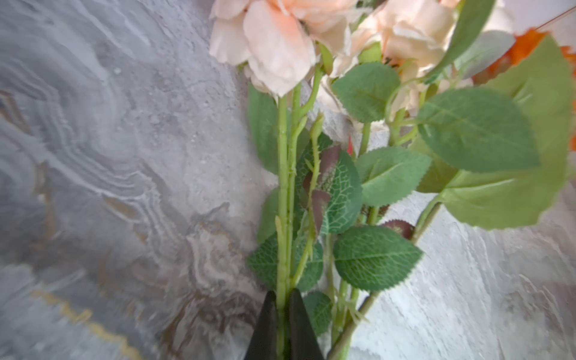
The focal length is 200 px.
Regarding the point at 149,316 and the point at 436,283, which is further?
the point at 436,283

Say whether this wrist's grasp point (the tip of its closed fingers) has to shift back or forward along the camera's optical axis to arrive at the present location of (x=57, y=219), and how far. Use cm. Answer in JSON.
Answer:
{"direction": "back", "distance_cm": 1.8}

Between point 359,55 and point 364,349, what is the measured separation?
16.1cm

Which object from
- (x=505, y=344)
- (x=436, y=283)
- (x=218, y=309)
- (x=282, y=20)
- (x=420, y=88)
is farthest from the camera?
(x=505, y=344)

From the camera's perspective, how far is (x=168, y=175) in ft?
0.303

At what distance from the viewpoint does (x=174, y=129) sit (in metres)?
0.096

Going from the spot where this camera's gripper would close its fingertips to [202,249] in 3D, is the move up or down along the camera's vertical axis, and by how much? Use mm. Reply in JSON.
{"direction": "up", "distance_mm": 23}

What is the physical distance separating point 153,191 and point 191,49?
0.071m

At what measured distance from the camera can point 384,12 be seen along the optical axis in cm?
10.7

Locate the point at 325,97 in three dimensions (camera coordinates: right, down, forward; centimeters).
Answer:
(2.7, -5.1, 12.4)

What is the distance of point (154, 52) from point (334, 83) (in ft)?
0.301

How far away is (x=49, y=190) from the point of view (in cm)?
7.6

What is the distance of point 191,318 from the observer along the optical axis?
89mm

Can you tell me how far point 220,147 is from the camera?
103 millimetres

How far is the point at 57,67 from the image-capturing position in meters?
0.082

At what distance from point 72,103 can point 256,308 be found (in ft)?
0.378

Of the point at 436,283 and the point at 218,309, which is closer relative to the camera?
the point at 218,309

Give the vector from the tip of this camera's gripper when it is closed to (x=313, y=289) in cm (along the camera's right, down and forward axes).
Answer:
(1.8, 0.1, 1.5)

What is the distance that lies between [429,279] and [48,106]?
23.8cm

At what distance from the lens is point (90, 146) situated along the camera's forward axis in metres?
0.082

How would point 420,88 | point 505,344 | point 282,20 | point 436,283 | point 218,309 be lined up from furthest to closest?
point 505,344 → point 436,283 → point 420,88 → point 218,309 → point 282,20

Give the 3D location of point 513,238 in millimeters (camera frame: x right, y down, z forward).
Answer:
(249, 53, 216)

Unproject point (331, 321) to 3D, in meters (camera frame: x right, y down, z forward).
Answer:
(0.026, 0.068, 0.108)

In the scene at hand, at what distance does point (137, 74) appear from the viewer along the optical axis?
0.305 ft

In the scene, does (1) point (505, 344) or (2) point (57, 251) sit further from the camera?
(1) point (505, 344)

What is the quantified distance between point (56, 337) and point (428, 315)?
20.8cm

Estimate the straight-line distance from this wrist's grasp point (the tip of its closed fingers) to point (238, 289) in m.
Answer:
0.021
